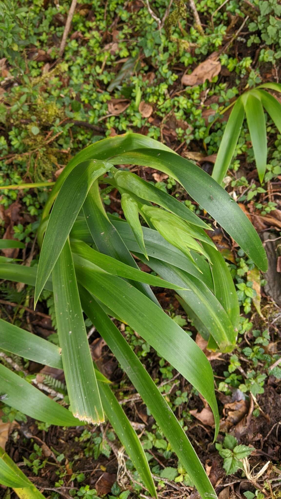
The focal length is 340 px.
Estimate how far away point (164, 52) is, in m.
0.693
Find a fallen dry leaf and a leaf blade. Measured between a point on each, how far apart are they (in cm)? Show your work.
Fallen dry leaf: at (256, 288), depth ≈ 59.4 cm
Leaf blade: at (152, 327), depth ≈ 41.3 cm
Difference in the image plane ≈ 19.0 cm
Depth difference = 59.4 − 41.3 = 18.1 cm
Straight-line distance = √(difference in the image plane² + depth difference²) = √(19.0² + 18.1²) = 26.2 cm
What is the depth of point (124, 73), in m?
0.706
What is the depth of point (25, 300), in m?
0.642
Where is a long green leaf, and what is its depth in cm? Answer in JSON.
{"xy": [75, 342], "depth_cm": 43.6}
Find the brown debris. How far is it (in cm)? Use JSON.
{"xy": [203, 71], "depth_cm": 67.1}
